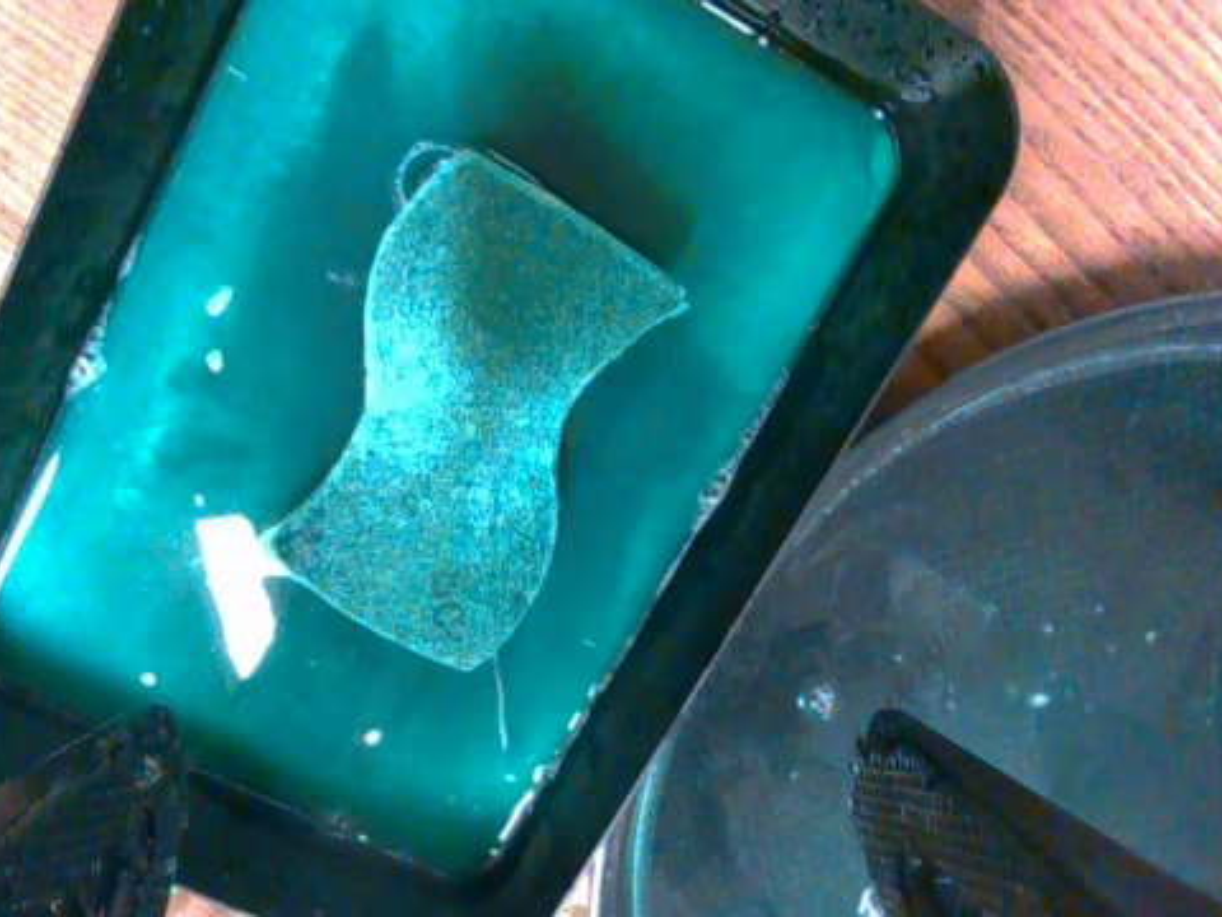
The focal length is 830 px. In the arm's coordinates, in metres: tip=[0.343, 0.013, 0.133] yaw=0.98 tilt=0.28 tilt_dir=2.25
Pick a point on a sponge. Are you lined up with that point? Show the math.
Sponge: at (464, 436)
Going straight down, the gripper lands at: (477, 486)
Offset right in the image ≈ -0.004 m
Offset up in the image ≈ 0.014 m
Image right, in the arm's axes = (cos(yaw), sin(yaw)) = (cos(0.98), sin(0.98)) = (0.557, 0.830)
Image up, in the arm's axes = (-sin(yaw), cos(yaw)) = (-0.830, 0.557)
Move = offset right · image right + offset up · image up = -0.004 · (0.557, 0.830) + 0.014 · (-0.830, 0.557) = (-0.014, 0.004) m
Target = tip + move = (0.343, 0.013) + (-0.014, 0.004) = (0.329, 0.017) m
Length of the move = √((-0.014)² + 0.004²) = 0.015 m
Lined up (within 0.02 m)? 0.015 < 0.02, so yes
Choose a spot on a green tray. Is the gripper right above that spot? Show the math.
Green tray: at (31, 436)
Going straight down, the gripper lands at: (477, 486)
Offset right in the image ≈ -0.117 m
Offset up in the image ≈ 0.016 m
Image right, in the arm's axes = (cos(yaw), sin(yaw)) = (cos(0.98), sin(0.98)) = (0.557, 0.830)
Image up, in the arm's axes = (-sin(yaw), cos(yaw)) = (-0.830, 0.557)
Move = offset right · image right + offset up · image up = -0.117 · (0.557, 0.830) + 0.016 · (-0.830, 0.557) = (-0.078, -0.088) m
Target = tip + move = (0.343, 0.013) + (-0.078, -0.088) = (0.265, -0.075) m
Length of the move = √((-0.078)² + (-0.088)²) = 0.118 m
Lined up (within 0.02 m)? 0.118 ≥ 0.02, so no
